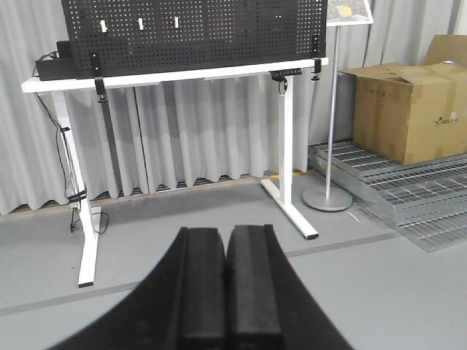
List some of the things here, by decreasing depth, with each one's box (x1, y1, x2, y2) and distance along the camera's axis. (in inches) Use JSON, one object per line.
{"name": "gray curtain", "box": [0, 0, 461, 214], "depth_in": 83.5}
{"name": "metal sign stand", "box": [303, 26, 352, 211], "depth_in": 81.4}
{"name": "cardboard box", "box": [341, 36, 467, 164], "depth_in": 75.8}
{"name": "metal wire rack", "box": [333, 141, 467, 252], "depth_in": 70.3}
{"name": "black box", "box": [56, 41, 72, 58], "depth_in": 52.4}
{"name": "black pegboard", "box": [62, 0, 327, 78], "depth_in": 51.0}
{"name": "black box", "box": [36, 56, 76, 81], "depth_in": 50.5}

